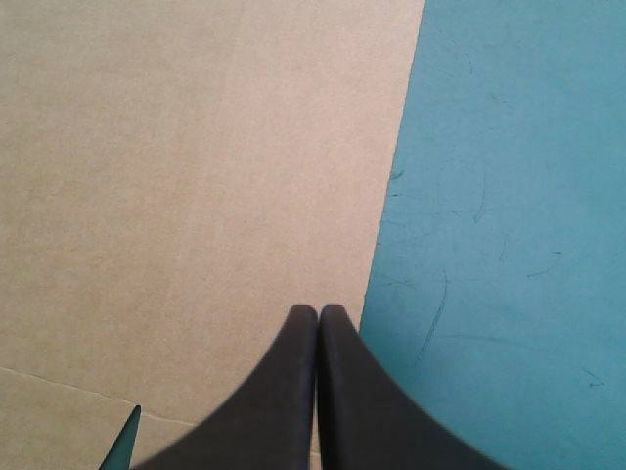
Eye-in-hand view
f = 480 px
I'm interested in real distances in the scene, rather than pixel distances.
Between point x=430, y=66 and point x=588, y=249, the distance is 0.126 m.
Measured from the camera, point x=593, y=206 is 0.248 m away.
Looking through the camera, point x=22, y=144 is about 0.275 m away.
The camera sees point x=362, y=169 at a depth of 0.260 m.
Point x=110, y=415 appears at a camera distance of 0.246 m.
